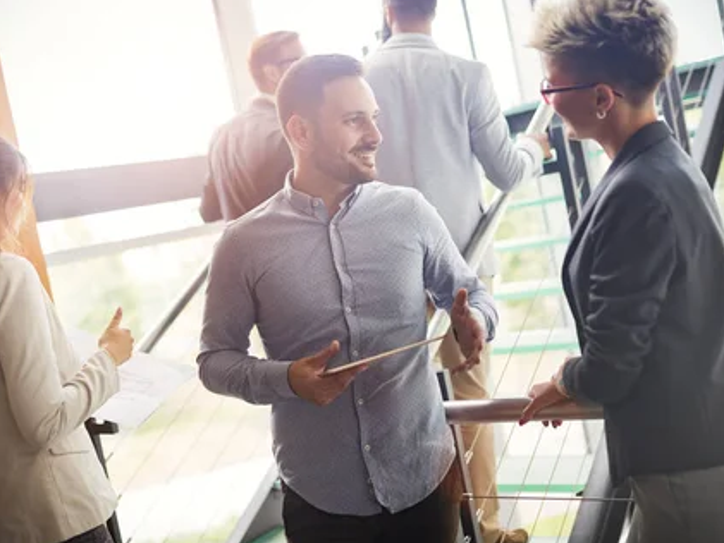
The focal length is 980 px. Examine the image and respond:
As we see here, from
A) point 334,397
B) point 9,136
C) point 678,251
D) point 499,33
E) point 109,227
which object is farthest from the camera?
point 499,33

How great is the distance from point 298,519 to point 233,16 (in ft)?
8.88

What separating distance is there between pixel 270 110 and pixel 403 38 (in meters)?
0.40

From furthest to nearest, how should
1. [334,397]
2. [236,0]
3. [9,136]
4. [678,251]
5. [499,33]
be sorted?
[499,33] > [236,0] > [9,136] > [334,397] > [678,251]

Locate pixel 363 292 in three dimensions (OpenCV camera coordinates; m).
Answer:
(0.00, 0.04, 1.93)

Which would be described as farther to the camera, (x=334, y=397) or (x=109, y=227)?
(x=109, y=227)

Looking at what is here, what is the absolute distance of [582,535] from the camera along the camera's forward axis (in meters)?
2.17

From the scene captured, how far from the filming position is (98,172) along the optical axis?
3.12 metres

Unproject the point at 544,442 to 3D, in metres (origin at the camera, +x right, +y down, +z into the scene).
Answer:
(0.95, 0.89, 5.12)

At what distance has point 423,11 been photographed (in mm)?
2553

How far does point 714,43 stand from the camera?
4.48 meters

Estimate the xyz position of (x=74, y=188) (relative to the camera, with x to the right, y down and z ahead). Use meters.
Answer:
(-0.89, -0.26, 3.01)

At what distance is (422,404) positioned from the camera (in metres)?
1.98

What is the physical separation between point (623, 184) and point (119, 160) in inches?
84.3

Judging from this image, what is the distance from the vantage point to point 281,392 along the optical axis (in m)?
1.87

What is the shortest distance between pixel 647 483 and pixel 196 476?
2721mm

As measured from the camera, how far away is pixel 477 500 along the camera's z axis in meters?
2.56

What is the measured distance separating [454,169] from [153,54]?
5.04ft

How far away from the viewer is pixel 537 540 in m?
2.68

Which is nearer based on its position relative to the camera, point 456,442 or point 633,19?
point 633,19

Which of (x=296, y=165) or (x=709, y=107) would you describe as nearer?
(x=296, y=165)

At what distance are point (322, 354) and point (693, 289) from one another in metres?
0.66

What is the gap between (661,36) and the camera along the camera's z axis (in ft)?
5.24
